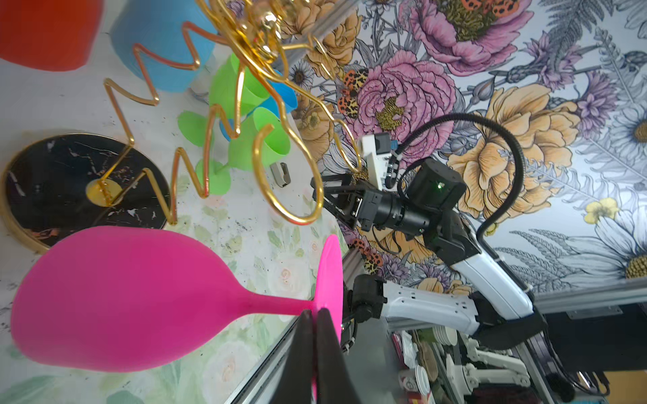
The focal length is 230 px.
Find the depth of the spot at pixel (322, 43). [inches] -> Roughly 32.5 in.
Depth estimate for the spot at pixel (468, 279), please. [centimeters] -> Maybe 42.4 cm.
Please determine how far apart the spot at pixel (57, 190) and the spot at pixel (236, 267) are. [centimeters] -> My estimate is 25.3 cm.
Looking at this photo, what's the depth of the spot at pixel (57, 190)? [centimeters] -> 24.9 cm from the camera.
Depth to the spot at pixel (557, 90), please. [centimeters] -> 57.9 cm, roughly.
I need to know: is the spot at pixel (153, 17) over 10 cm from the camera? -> Yes
